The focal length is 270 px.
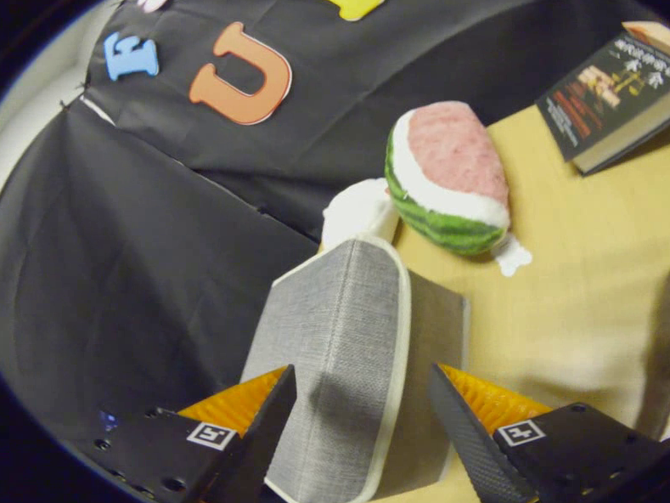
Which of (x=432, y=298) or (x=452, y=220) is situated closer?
(x=432, y=298)

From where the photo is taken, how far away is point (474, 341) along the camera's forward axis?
0.260 metres

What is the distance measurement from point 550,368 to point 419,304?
0.151m

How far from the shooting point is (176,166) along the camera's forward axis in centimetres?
90.6

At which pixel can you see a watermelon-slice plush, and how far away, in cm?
(452, 178), 26.4 cm

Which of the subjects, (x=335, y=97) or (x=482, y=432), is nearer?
(x=482, y=432)

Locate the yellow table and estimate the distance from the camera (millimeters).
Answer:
[582, 276], 183 millimeters

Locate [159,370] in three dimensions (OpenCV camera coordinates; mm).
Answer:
(-671, 499, 756)

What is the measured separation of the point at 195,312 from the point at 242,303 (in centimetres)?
18.4

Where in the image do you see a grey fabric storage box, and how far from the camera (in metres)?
(336,343), 0.166 metres

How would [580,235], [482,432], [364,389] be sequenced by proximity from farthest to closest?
[580,235] → [364,389] → [482,432]

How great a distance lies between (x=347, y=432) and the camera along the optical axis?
0.439 feet

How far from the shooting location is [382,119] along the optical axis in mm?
590

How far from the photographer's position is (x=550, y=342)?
0.183 metres

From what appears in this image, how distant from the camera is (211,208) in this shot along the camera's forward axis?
0.949 m

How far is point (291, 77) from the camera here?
0.553 meters

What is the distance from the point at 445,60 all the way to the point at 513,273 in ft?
1.657

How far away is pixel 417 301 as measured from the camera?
217 mm

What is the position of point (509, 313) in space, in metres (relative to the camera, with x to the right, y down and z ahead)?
(0.183, 0.078, 0.242)

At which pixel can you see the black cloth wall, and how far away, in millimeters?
[142,259], 819 millimeters

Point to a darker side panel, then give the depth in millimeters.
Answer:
(435, 335), 222 millimeters

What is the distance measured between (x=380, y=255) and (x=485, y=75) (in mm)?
536
